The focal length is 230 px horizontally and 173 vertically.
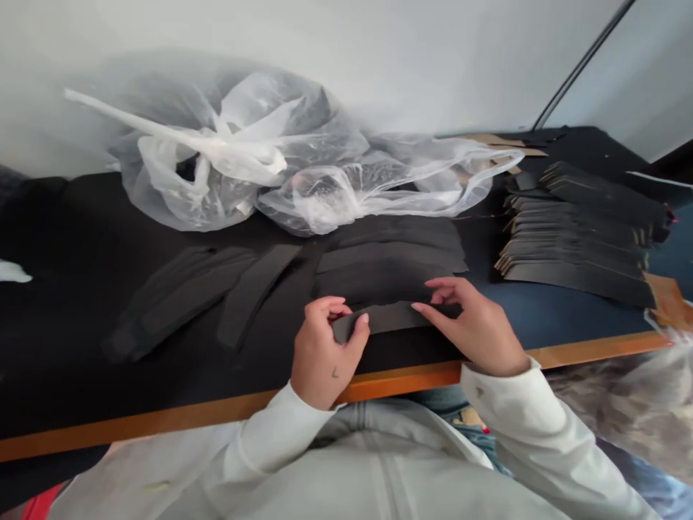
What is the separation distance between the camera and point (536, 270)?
12.88 inches

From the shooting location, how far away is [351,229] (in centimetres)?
37.5

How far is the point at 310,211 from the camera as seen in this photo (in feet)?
1.000

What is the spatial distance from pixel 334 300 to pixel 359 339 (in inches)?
2.38

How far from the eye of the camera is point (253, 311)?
318 millimetres

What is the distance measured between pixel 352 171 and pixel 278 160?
0.093 m

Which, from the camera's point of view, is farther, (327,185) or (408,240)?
(408,240)

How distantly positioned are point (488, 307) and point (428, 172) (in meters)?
0.243

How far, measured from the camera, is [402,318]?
11.23 inches

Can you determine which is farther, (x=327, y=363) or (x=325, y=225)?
(x=325, y=225)

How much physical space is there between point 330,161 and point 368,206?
0.115 metres

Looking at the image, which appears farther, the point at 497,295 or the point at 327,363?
the point at 497,295

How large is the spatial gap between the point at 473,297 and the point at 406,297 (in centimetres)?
9.5

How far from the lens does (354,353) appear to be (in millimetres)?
237

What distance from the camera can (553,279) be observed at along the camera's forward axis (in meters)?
0.327

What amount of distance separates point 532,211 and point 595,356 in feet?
0.936

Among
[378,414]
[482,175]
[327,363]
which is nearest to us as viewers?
[327,363]

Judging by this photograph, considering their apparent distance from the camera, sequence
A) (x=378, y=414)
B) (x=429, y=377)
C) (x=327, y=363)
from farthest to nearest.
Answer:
1. (x=378, y=414)
2. (x=429, y=377)
3. (x=327, y=363)

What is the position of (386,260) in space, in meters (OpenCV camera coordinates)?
(0.059, 0.002, 0.335)

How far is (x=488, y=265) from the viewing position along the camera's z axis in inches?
13.86

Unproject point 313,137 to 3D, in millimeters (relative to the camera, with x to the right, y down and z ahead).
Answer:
(-46, -228, 324)

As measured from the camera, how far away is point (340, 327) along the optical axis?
10.00 inches

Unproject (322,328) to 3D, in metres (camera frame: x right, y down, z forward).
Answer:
(-0.024, 0.090, 0.230)
